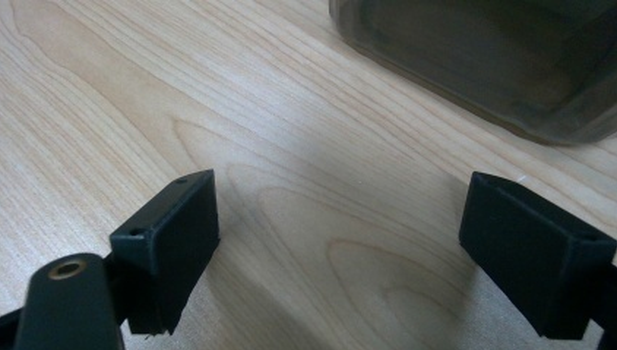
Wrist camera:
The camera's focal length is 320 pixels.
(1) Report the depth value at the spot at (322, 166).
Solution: 0.114 m.
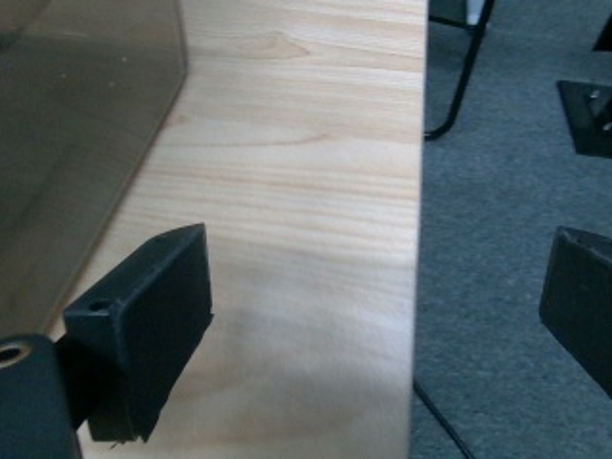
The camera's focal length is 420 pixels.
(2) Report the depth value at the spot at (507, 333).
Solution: 0.759 m.
